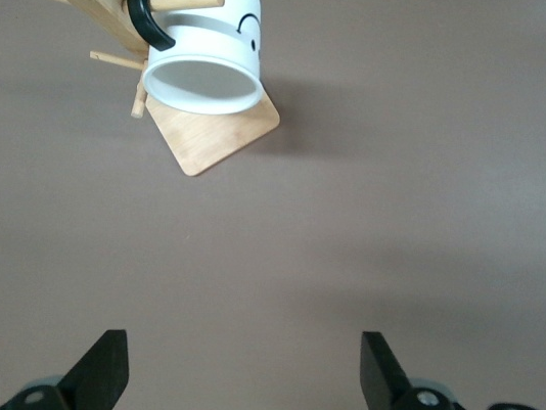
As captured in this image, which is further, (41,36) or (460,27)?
(41,36)

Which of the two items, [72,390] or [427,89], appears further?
[427,89]

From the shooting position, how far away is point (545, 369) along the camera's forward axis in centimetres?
54.9

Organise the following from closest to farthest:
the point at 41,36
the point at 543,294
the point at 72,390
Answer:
the point at 72,390
the point at 543,294
the point at 41,36

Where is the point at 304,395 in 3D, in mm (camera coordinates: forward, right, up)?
(575, 45, -276)

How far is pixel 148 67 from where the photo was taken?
0.963 feet

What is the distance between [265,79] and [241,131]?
3.30 inches

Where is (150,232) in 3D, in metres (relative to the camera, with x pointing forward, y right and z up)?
(0.589, -0.182, -0.041)

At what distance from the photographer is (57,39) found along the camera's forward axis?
1.954 feet

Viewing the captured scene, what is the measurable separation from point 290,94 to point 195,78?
277 mm

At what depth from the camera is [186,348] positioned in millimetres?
587

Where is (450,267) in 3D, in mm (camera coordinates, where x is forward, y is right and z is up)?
(557, 249, -88)

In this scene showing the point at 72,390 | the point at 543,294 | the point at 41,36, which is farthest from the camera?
the point at 41,36

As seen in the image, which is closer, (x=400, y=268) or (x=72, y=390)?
(x=72, y=390)

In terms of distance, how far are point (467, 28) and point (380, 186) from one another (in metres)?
0.251

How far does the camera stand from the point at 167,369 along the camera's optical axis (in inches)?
23.22

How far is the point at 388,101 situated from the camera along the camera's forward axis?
560 mm

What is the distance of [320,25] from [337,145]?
6.90 inches

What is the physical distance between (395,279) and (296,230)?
0.513ft

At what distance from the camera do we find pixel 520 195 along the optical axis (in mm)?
548

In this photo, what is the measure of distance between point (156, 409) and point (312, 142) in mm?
460

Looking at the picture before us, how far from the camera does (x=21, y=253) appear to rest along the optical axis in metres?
0.605

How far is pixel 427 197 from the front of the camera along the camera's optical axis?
558mm
